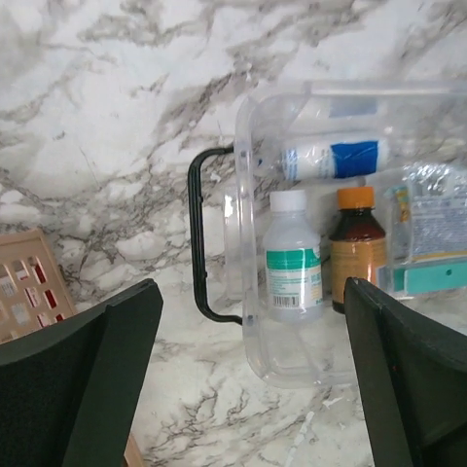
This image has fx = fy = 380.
With x increasing rightward, is the step dx from the image centre to the brown bottle at <358, 238> positive? Answer: Yes
To protect a centred gripper from the brown bottle at <358, 238>, on which side should a bumper pad go, right or left? Answer: Right
